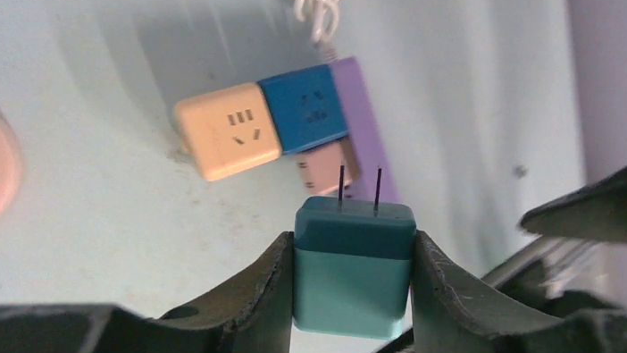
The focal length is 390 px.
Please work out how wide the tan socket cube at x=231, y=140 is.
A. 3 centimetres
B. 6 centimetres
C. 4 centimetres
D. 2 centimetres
B
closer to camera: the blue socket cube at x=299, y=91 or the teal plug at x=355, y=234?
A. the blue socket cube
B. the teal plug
B
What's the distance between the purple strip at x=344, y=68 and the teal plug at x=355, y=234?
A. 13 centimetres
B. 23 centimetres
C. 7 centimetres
B
